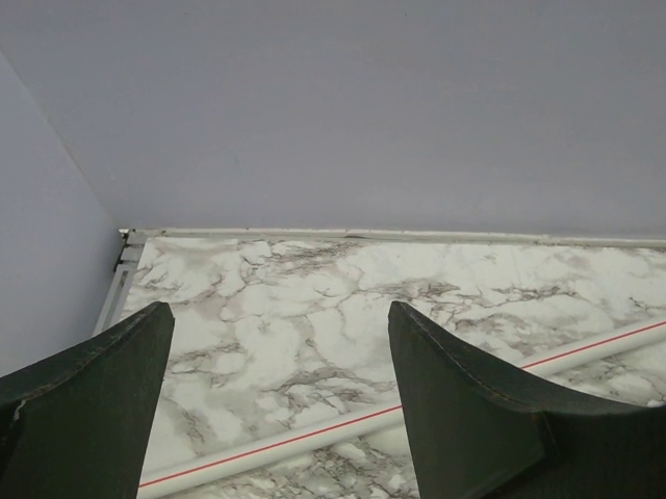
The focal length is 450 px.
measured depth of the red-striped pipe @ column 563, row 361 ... 0.516 m
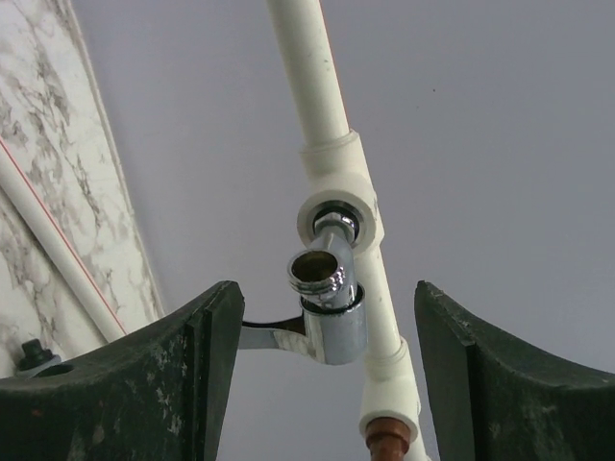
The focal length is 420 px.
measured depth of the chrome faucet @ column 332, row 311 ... 0.169 m
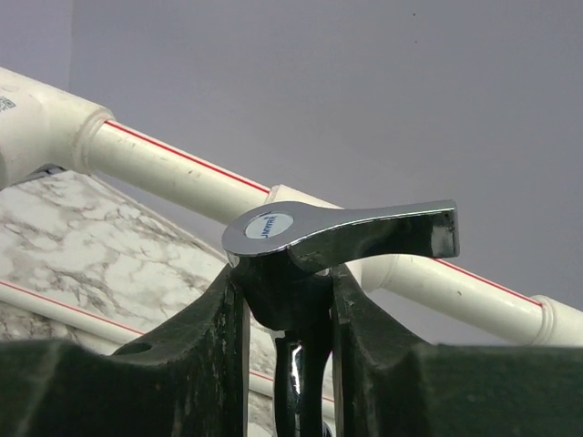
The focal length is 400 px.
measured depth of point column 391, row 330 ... 0.081 m
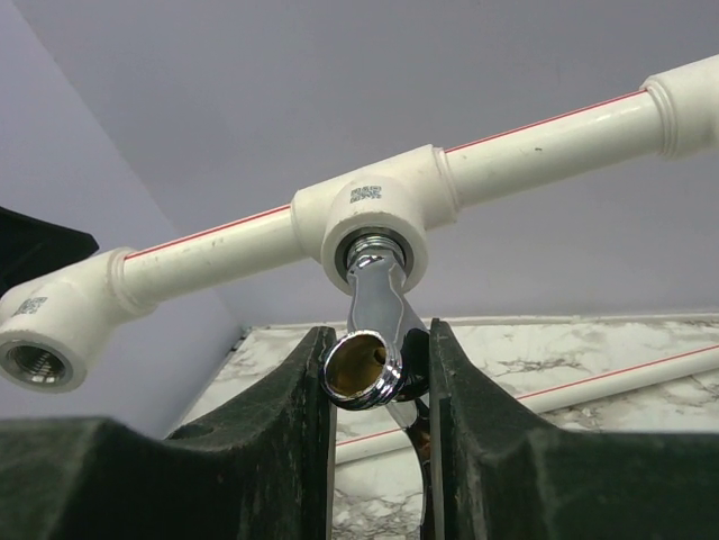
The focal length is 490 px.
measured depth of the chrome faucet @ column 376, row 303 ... 0.136 m
